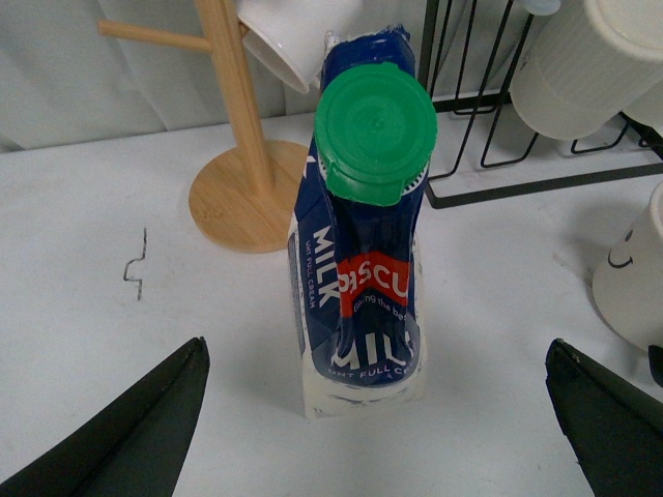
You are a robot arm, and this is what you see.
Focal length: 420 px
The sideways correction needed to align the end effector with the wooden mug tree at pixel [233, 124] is 7.6 cm left.
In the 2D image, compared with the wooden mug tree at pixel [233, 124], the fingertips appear lower.
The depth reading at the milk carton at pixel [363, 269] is 11.6 cm.
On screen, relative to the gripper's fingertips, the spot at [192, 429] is lower.
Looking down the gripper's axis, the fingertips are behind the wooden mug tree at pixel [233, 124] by 21.3 cm.
